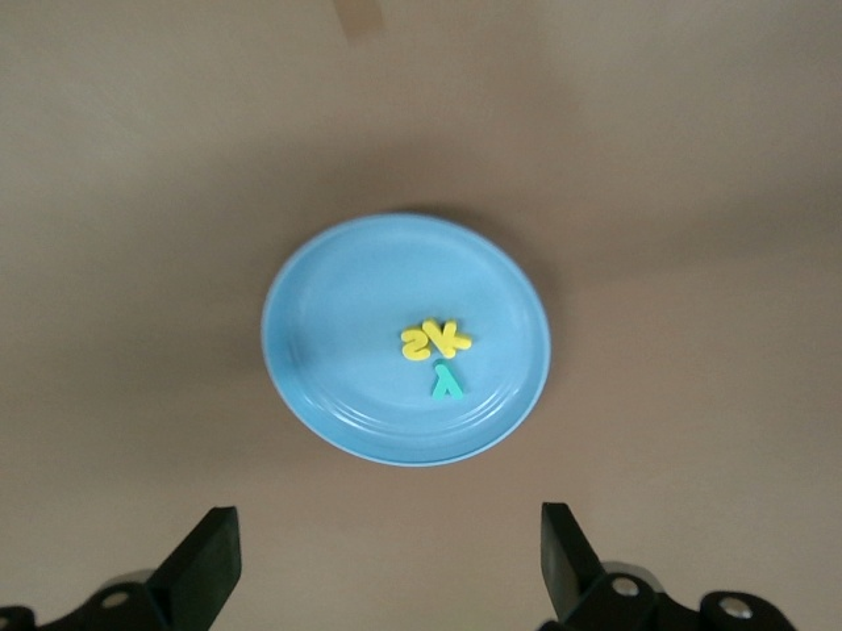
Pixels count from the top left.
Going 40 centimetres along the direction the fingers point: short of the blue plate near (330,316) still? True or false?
false
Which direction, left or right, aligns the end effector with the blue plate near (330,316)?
The blue plate near (330,316)? left.
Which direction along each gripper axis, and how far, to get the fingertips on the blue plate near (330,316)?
Shift 5.8 centimetres left, 4.8 centimetres up and 20.6 centimetres forward.
